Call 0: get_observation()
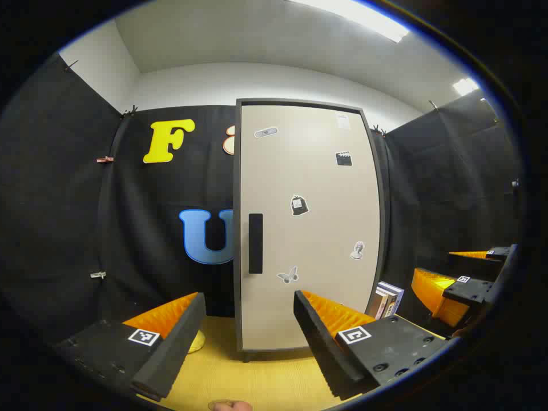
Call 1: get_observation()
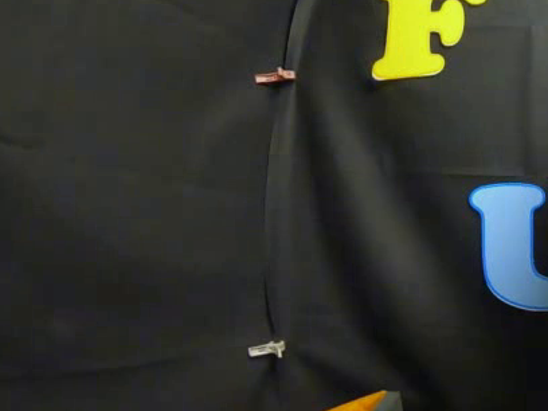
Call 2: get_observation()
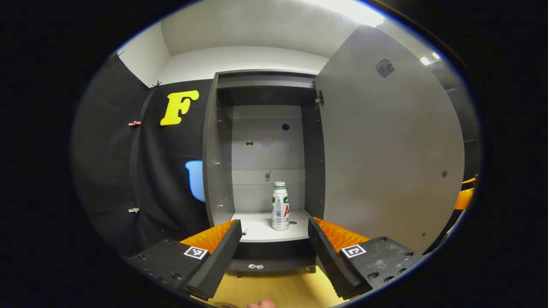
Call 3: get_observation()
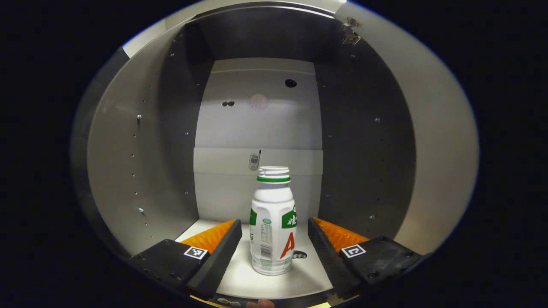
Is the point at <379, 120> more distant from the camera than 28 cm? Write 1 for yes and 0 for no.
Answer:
0
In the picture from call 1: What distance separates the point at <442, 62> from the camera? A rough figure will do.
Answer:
Roughly 82 cm from the viewpoint.
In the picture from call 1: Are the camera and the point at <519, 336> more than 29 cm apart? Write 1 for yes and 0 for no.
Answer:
1
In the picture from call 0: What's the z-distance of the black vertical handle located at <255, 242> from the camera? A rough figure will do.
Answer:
I'd say 36 cm.
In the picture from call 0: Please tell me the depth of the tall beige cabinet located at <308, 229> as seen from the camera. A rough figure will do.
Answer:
About 39 cm from the camera.
